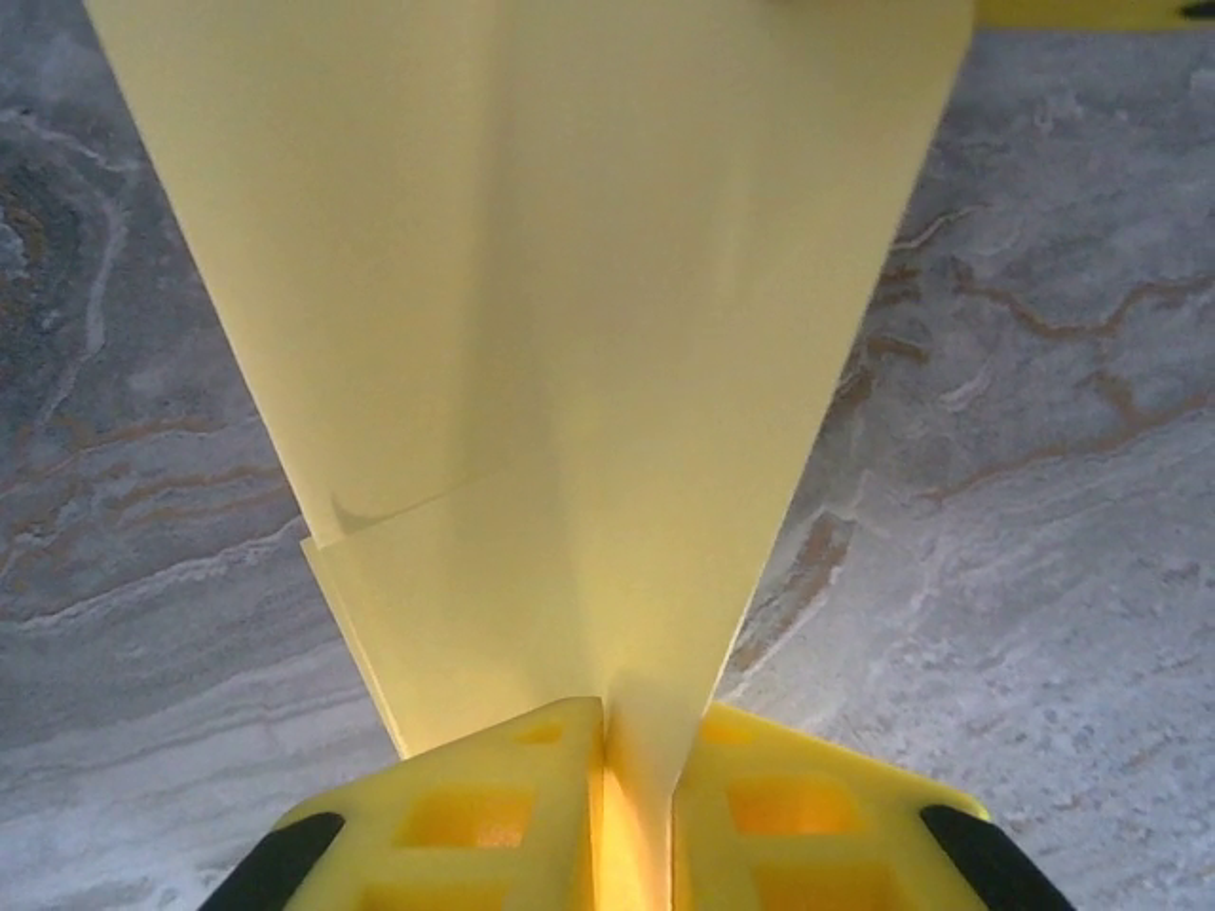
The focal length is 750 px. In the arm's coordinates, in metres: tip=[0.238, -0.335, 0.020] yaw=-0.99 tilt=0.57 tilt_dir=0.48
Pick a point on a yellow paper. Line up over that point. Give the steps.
Yellow paper: pixel (538, 257)
Spot straight below the gripper: (627, 736)
Error right in the picture ≈ -0.011 m
Error up in the picture ≈ 0.061 m
Picture right, in the arm's axes = (cos(yaw), sin(yaw)) = (cos(-0.99), sin(-0.99)) = (0.549, -0.836)
Picture up, in the arm's axes = (-sin(yaw), cos(yaw)) = (0.836, 0.549)
Move = error right × picture right + error up × picture up = -0.011 × (0.549, -0.836) + 0.061 × (0.836, 0.549) = (0.045, 0.043) m
New position = tip + move = (0.238, -0.335) + (0.045, 0.043) = (0.283, -0.292) m
Length of the move = √(0.045² + 0.043²) = 0.062 m
Lined up before the move (within 0.02 m)? 0.062 ≥ 0.02, so no
